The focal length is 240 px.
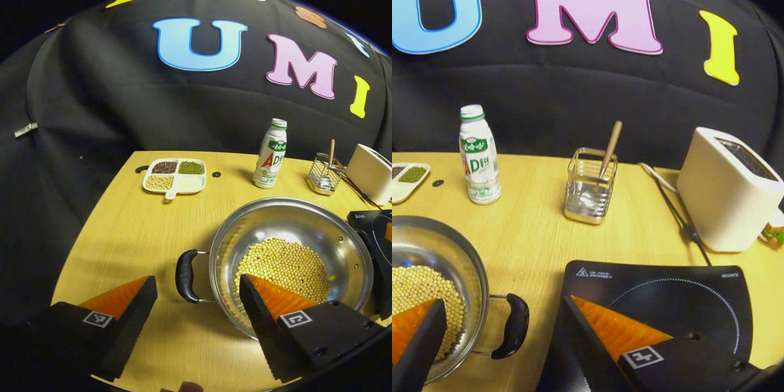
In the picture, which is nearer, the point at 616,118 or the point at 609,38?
the point at 609,38

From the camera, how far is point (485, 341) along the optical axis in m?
0.21

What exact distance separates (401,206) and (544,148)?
0.45m

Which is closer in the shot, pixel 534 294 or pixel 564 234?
pixel 534 294

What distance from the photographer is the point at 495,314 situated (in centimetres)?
25.1

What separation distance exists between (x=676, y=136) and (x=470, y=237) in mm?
678

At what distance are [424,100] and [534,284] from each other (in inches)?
26.38

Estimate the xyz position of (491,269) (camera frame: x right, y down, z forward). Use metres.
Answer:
(-0.134, 0.122, 0.310)

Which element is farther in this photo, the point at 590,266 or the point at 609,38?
the point at 609,38

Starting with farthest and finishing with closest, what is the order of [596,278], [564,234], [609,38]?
[609,38] > [564,234] > [596,278]

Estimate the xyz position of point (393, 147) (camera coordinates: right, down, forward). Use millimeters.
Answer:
(-627, -198, 579)

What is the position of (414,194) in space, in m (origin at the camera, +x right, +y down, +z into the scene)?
(-0.376, -0.005, 0.419)

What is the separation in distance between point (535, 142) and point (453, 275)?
53.0 centimetres

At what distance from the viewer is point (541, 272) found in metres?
0.32

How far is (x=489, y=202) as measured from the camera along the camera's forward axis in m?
0.43

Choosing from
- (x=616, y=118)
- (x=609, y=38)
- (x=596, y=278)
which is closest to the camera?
(x=596, y=278)

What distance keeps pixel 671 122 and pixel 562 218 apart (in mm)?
513

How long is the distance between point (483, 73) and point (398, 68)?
0.28 metres

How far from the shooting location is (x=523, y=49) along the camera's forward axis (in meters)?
0.51

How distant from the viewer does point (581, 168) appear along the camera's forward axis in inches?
17.70

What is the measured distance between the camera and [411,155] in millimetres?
578

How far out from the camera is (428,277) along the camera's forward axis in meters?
0.24

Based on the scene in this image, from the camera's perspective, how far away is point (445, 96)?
0.55 m
